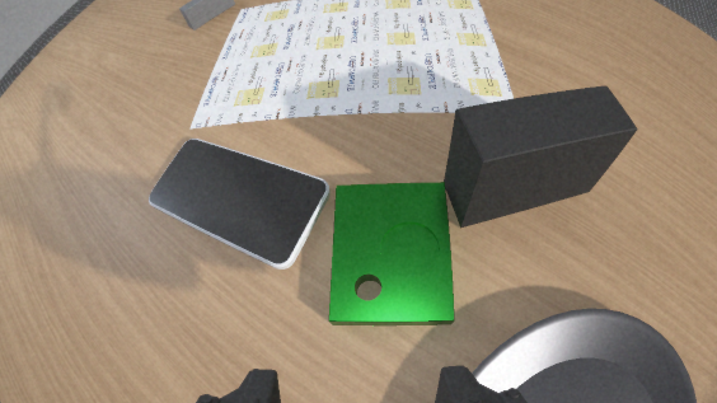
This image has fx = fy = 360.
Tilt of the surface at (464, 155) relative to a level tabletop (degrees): 90
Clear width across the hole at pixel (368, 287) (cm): 1.6
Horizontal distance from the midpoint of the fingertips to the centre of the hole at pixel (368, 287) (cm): 5.9
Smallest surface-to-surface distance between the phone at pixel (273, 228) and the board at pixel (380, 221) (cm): 0.6
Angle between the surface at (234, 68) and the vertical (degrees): 90
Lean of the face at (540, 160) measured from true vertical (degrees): 0
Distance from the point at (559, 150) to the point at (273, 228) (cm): 18.8
